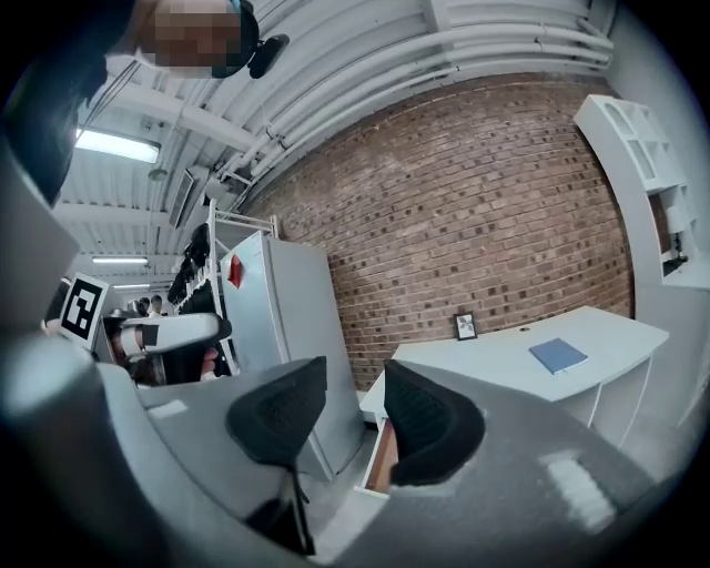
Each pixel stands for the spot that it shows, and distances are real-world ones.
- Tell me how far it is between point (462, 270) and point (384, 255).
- 469mm
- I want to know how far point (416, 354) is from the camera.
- 805mm
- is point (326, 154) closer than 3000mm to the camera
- yes
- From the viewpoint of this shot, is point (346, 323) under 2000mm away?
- yes
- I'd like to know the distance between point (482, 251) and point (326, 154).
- 1390mm
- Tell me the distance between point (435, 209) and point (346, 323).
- 957mm
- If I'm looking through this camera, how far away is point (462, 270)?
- 836mm
